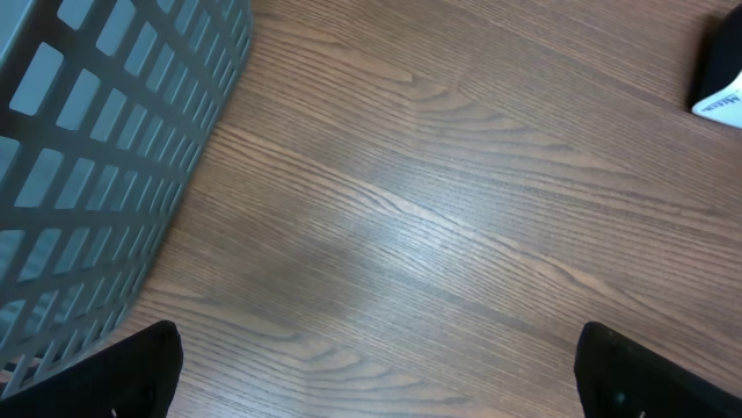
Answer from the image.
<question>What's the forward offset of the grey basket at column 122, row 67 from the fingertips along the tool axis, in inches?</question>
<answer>4.6 inches.</answer>
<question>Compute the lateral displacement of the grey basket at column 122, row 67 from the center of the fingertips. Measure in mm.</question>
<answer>Left 119 millimeters.</answer>
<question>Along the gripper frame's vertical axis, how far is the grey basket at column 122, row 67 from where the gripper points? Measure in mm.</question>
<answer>Up 55 millimeters.</answer>
